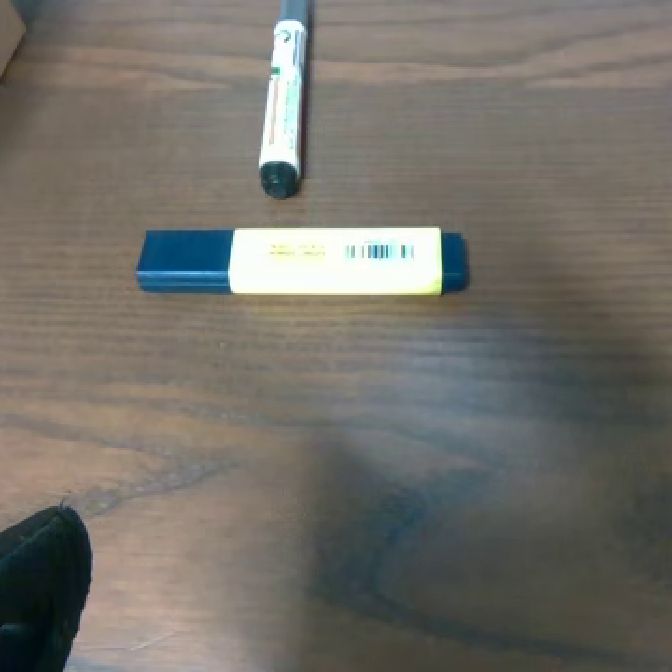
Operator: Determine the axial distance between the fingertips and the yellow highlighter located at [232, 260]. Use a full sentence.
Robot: Projected onto the approach axis, the distance from the fingertips to the yellow highlighter located at [232, 260] comes to 134 mm.
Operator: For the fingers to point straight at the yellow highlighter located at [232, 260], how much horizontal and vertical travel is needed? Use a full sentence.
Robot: Relative to where the gripper currently aims, the yellow highlighter located at [232, 260] lies 53 mm left and 6 mm up.
